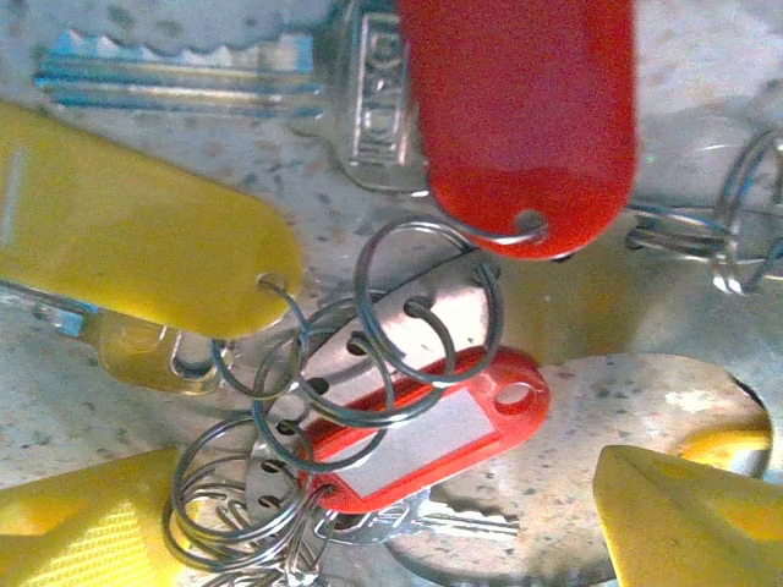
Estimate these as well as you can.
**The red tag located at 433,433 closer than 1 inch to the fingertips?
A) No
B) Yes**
B)

